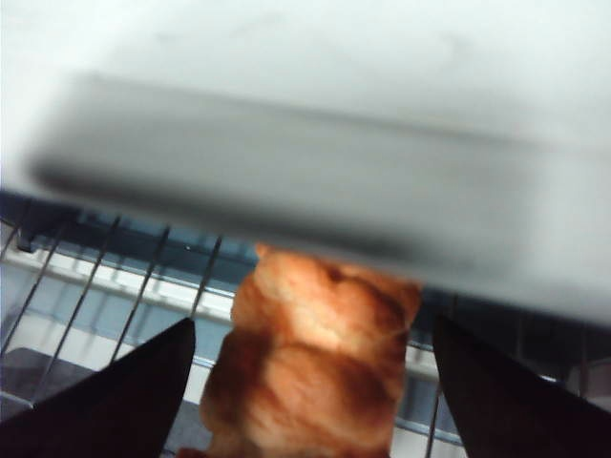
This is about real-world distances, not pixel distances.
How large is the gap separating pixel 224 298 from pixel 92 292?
0.229ft

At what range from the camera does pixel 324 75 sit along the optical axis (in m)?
0.070

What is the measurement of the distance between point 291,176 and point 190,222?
0.031m

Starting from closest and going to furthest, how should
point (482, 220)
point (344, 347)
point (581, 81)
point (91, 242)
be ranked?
point (581, 81), point (482, 220), point (344, 347), point (91, 242)

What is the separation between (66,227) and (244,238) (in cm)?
16.5

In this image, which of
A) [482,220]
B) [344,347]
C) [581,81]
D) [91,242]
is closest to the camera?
[581,81]

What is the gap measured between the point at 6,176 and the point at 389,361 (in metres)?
0.106

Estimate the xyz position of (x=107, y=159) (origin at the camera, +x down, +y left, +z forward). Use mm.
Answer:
(-15, 44, 93)

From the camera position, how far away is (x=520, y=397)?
81mm

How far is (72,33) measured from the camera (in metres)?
0.076

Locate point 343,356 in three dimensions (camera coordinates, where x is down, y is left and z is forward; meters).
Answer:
(0.031, -0.007, 0.103)

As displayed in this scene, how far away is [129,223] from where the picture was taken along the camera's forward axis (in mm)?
225

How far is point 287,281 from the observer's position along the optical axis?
10.8 cm

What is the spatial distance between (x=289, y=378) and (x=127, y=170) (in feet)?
0.195

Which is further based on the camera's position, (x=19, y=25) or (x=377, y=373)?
(x=377, y=373)

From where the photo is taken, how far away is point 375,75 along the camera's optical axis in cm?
6.8

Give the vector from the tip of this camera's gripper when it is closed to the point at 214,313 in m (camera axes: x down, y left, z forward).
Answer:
(0.010, 0.046, 0.074)

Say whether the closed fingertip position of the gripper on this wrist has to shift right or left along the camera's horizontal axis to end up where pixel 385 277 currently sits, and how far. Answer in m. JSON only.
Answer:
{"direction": "right", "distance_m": 0.017}

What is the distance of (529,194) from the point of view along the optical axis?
0.075 metres

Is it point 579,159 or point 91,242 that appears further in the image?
point 91,242

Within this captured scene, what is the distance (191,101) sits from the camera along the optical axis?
0.081 m

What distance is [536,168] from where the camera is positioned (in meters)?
0.072

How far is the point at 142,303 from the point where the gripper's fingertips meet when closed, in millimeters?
118

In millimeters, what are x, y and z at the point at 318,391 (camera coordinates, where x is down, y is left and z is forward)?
(38, -1, 100)

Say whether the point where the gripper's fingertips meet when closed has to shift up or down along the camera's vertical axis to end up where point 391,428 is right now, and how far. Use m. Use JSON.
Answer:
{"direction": "down", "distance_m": 0.021}

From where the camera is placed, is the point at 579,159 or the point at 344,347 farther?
the point at 344,347

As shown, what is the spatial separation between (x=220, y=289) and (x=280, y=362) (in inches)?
4.04
